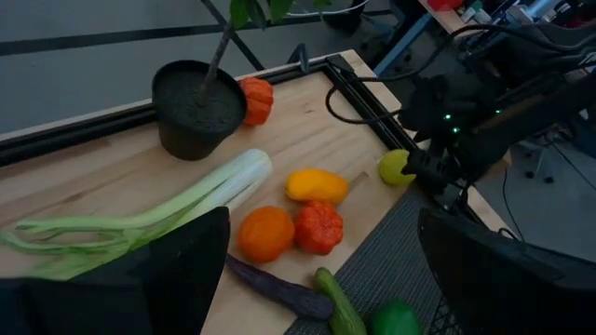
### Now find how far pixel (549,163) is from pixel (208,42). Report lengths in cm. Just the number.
381.3

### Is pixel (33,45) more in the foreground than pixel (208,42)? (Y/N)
Y

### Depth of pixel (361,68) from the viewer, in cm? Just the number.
81.7

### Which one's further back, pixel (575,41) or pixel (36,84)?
pixel (36,84)

